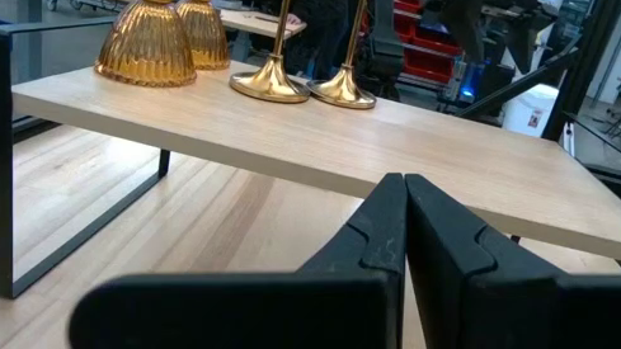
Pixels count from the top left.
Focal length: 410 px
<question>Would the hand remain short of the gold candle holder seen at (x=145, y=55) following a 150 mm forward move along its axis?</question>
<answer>Yes</answer>
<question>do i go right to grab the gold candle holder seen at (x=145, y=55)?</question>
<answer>No</answer>
